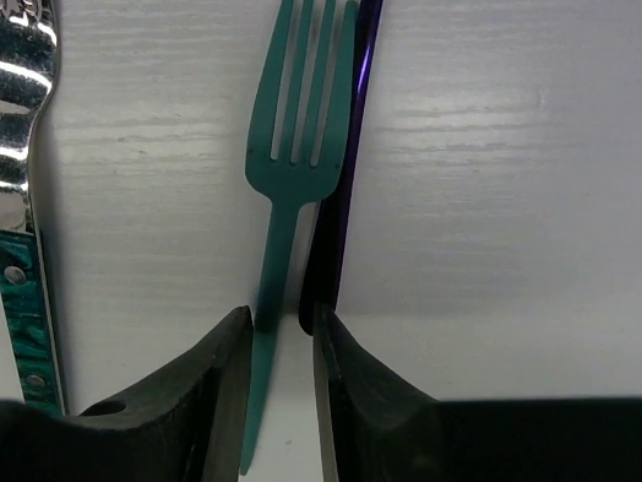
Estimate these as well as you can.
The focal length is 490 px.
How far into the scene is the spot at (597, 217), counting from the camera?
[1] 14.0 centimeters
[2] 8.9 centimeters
1
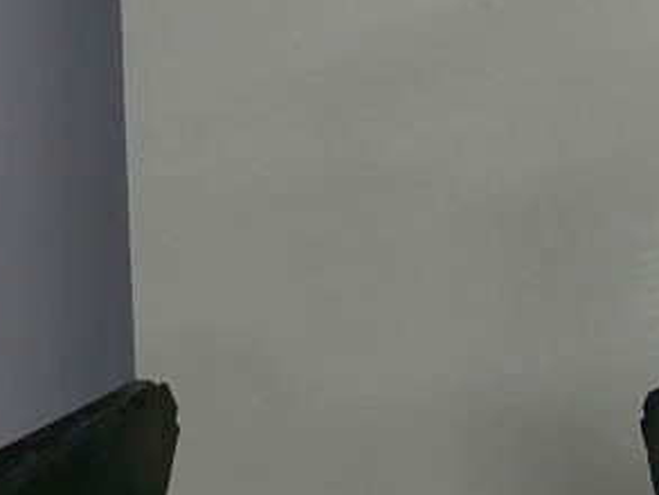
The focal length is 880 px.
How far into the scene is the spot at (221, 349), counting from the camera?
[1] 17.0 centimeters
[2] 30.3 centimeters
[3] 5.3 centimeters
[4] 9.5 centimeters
2
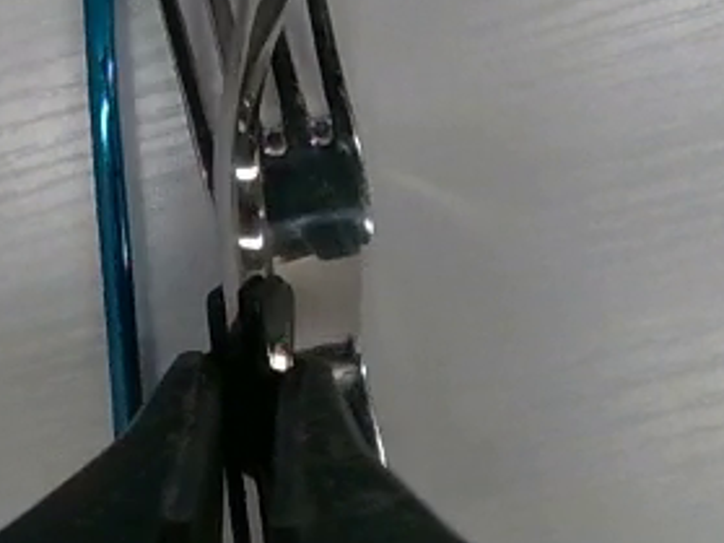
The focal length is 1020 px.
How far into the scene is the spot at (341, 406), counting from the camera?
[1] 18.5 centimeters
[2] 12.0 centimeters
2
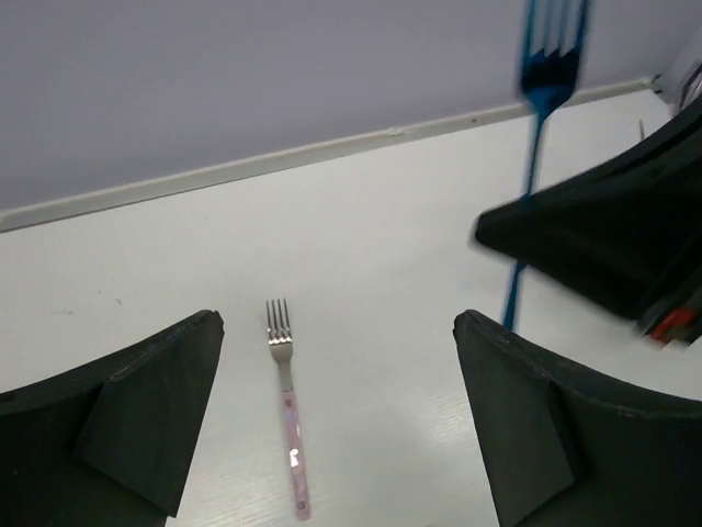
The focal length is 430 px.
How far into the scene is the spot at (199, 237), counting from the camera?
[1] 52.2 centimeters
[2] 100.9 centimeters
1
